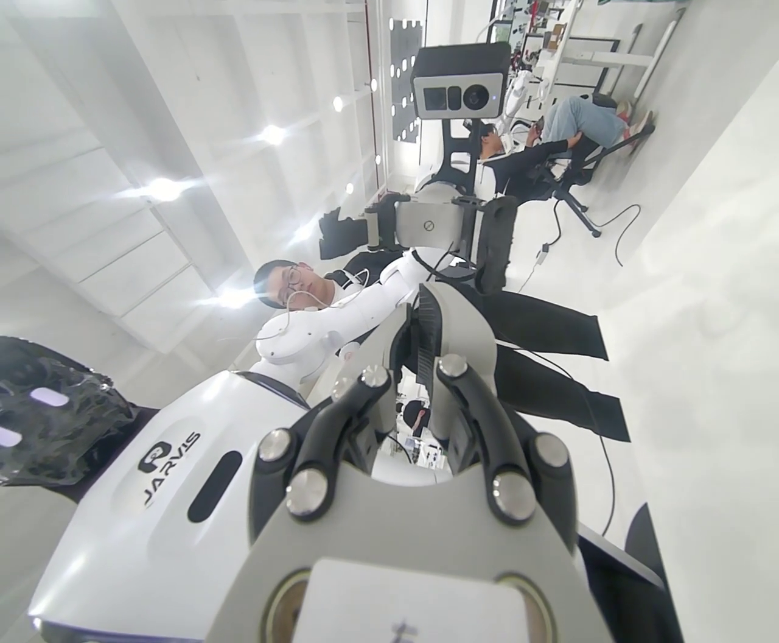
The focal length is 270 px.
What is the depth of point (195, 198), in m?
3.417
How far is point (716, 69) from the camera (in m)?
1.253
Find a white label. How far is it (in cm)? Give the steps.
Pixel: (353, 601)
Edge pixels: (304, 600), (523, 600)
Size in the image = 523 - 304 = 219 px
Actual size: about 3.6 cm
Depth = focal length * actual size / size in the image = 270 * 3.6 / 219 = 4.4 cm
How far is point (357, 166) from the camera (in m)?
5.662
